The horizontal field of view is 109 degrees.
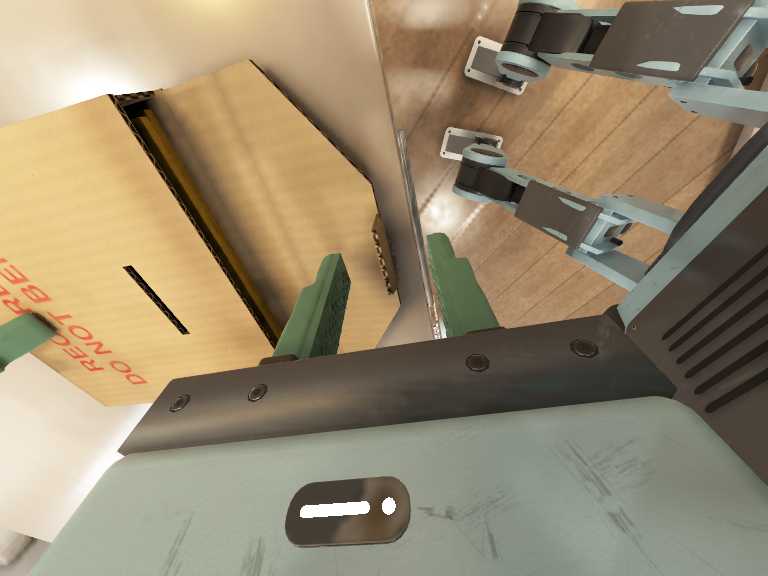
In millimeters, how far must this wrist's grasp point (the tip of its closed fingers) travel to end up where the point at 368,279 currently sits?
28

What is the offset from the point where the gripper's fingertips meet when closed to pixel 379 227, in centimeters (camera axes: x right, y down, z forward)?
(-0.4, -1.6, -0.7)

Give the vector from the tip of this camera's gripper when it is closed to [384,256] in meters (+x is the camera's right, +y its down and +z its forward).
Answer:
(-0.001, -0.002, -0.001)

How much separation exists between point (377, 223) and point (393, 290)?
0.139 feet

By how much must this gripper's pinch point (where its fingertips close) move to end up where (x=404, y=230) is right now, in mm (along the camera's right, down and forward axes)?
(11, -20, 18)

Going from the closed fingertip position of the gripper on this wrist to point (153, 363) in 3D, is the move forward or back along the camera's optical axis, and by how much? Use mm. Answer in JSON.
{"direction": "forward", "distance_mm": 60}

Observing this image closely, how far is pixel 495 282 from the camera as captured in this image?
1283mm

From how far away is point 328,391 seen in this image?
0.06 m

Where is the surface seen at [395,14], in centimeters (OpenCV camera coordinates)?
(3.2, -76.6, 77.8)

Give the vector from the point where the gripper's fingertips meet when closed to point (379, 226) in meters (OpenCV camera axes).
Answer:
(-0.004, -0.017, -0.007)

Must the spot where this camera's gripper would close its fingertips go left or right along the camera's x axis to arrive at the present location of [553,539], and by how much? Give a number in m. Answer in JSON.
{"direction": "right", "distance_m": 0.019}

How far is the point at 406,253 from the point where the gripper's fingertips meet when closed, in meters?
0.03

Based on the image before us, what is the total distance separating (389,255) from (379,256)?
13mm

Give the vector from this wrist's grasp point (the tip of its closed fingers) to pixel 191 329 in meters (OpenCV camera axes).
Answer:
(-0.131, 0.044, 0.036)

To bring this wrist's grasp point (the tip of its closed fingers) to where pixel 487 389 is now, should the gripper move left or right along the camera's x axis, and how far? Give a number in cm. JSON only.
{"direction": "right", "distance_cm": 1.8}

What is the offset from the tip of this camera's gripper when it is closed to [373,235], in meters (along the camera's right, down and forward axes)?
(-0.007, -0.011, -0.010)

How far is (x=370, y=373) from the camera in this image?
0.06m

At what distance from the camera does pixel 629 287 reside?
36.6 cm

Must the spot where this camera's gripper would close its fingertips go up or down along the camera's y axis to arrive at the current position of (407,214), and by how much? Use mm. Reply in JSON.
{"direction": "up", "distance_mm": 28}
